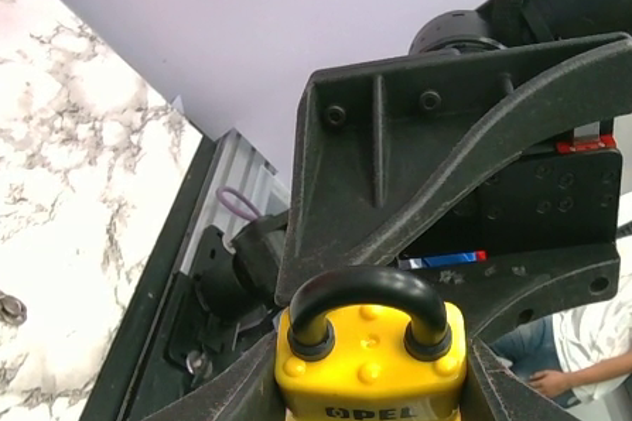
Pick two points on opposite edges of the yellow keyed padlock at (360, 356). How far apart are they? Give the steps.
True size ≈ 4.3 cm
Edges: (276, 356), (465, 356)
Apparent size = 465 - 276 = 189 px
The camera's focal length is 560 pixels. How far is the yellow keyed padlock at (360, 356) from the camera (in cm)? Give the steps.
Depth = focal length · true size / apparent size = 560 · 4.3 / 189 = 12.7 cm
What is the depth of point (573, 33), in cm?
22.8
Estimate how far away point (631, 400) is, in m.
2.266
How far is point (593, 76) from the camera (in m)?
0.155
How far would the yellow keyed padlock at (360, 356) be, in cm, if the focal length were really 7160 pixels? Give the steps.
Depth = focal length · true size / apparent size = 7160 · 4.3 / 189 = 162.9 cm
